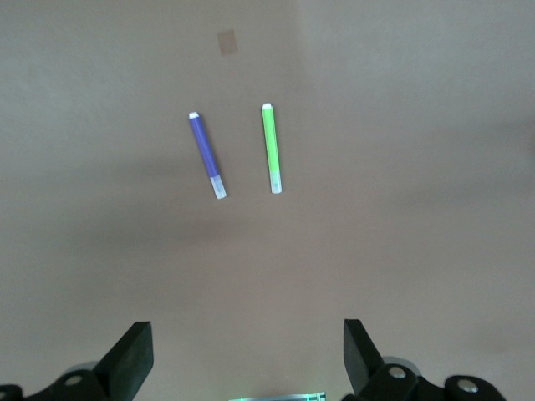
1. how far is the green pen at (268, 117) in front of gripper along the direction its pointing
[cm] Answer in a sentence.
The remaining forward travel before the fingers are even with the green pen at (268, 117) is 31.7 cm.
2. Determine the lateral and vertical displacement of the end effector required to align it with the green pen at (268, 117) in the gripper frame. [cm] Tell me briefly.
It's 0.8 cm right and 16.0 cm up.
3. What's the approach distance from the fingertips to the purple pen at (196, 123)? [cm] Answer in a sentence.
Ignoring sideways offset, the purple pen at (196, 123) is ahead of the fingertips along the gripper's axis by 31.9 cm.
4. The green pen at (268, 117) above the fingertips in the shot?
Yes.
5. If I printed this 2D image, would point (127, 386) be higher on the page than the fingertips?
No.
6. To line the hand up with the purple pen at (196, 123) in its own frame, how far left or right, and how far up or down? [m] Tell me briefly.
Move the gripper 0.098 m left and 0.152 m up.
